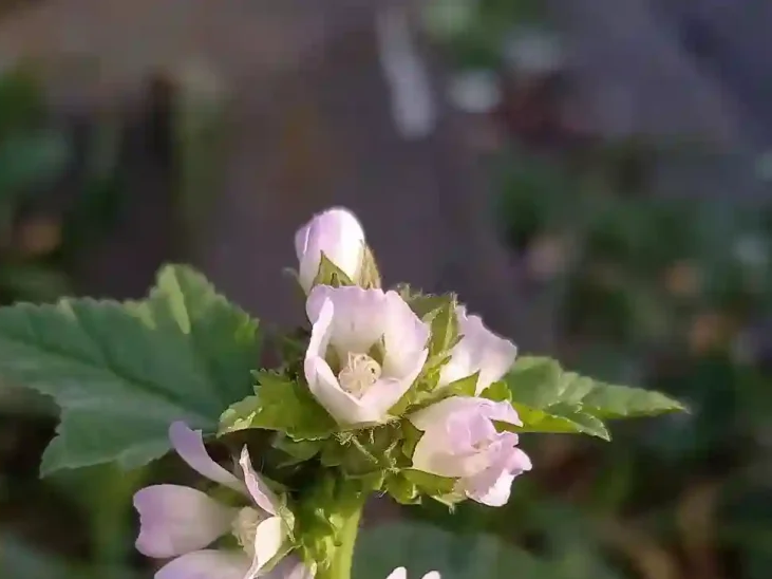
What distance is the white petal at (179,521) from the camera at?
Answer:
I'd estimate 18.3 centimeters.
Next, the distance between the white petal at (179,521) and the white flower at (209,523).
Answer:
Roughly 0.3 centimeters.
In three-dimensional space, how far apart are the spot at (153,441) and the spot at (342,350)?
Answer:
About 2.1 centimeters apart.
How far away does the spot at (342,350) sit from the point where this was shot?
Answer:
17.9 centimeters, roughly.
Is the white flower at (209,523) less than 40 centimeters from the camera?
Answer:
Yes
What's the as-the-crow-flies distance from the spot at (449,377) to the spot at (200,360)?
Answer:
Somewhere around 3.0 centimeters.
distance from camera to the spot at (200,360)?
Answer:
I'd estimate 19.2 centimeters.
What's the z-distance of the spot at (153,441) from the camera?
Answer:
Looks like 18.1 centimeters.
